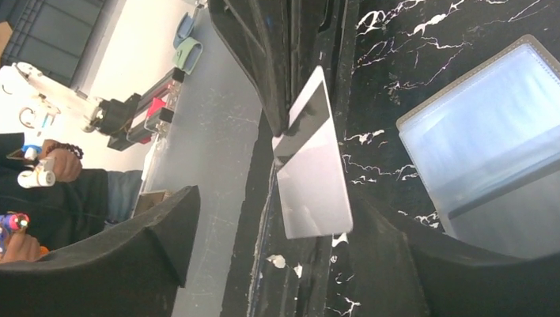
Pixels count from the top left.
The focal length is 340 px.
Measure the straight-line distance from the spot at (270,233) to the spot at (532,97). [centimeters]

26.4 centimeters

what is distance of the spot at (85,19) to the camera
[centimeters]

206.9 centimeters

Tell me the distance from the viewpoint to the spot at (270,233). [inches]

14.8 inches

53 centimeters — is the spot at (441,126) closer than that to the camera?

Yes

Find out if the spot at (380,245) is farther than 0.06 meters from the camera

Yes

